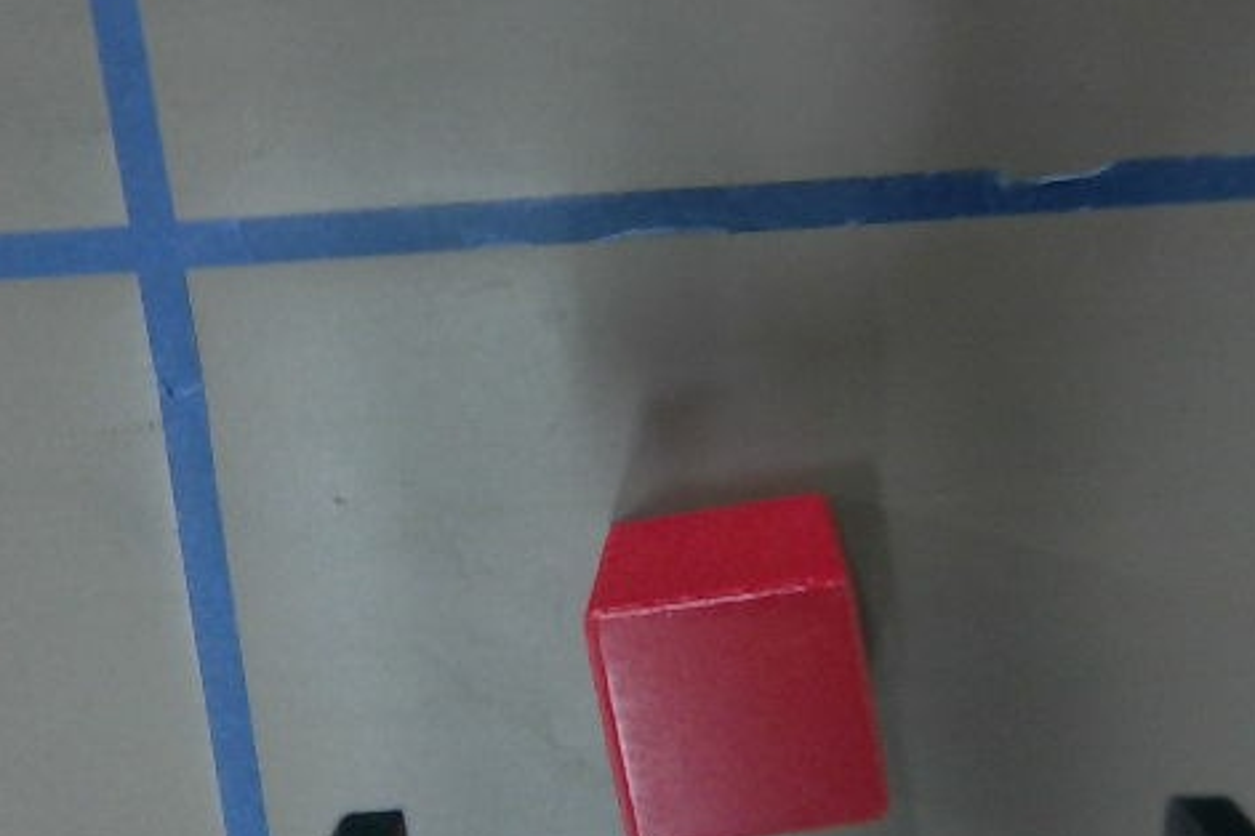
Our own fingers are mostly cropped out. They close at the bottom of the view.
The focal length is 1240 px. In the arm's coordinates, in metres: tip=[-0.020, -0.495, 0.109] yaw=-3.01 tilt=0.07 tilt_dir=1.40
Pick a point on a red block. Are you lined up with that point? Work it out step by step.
Red block: pixel (731, 669)
Where the gripper would land: (760, 655)
Error right in the image: about -0.004 m
Error up in the image: about -0.003 m
Image right, in the arm's axes = (cos(yaw), sin(yaw)) = (cos(-3.01), sin(-3.01)) = (-0.991, -0.131)
Image up, in the arm's axes = (-sin(yaw), cos(yaw)) = (0.131, -0.991)
Move = error right * image right + error up * image up = -0.004 * (-0.991, -0.131) + (-0.003) * (0.131, -0.991) = (0.004, 0.003) m
Goal = tip + move = (-0.020, -0.495) + (0.004, 0.003) = (-0.016, -0.492) m
Length of the move = sqrt(0.004^2 + 0.003^2) = 0.005 m
Lined up (within 0.02 m)? 0.005 < 0.02, so yes
